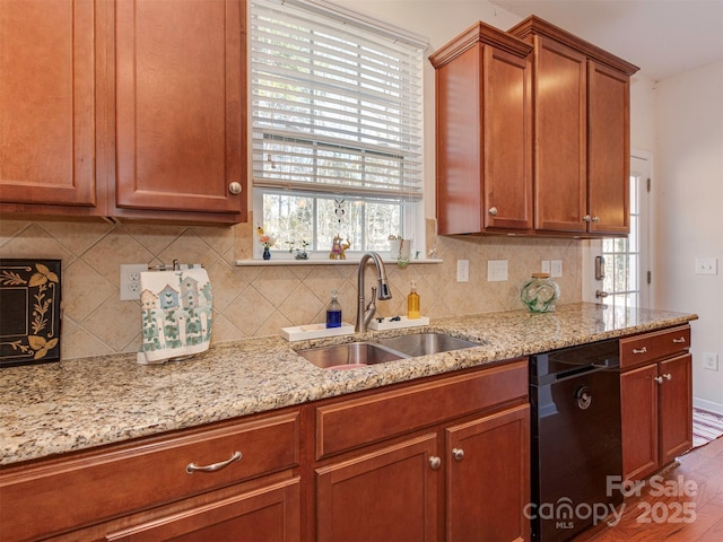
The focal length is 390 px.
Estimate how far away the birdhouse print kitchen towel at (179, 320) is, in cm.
127.3
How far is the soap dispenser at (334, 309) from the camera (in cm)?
169.4
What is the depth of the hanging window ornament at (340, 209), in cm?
197.0
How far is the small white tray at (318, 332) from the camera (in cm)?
163.3
